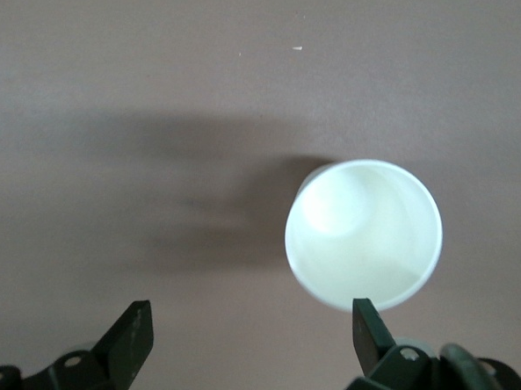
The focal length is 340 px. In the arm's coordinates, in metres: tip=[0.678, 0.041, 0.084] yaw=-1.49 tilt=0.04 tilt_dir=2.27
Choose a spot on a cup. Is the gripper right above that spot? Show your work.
Cup: at (363, 238)
Spot straight below the gripper: (262, 245)
Error right in the image: about 0.070 m
Error up in the image: about 0.008 m
Image right, in the arm's axes = (cos(yaw), sin(yaw)) = (cos(-1.49), sin(-1.49)) = (0.081, -0.997)
Image up, in the arm's axes = (-sin(yaw), cos(yaw)) = (0.997, 0.081)
Move = error right * image right + error up * image up = 0.070 * (0.081, -0.997) + 0.008 * (0.997, 0.081) = (0.014, -0.069) m
New position = tip + move = (0.678, 0.041) + (0.014, -0.069) = (0.692, -0.028) m
Length of the move = sqrt(0.014^2 + (-0.069)^2) = 0.070 m
Lined up (within 0.02 m)? 0.070 >= 0.02, so no
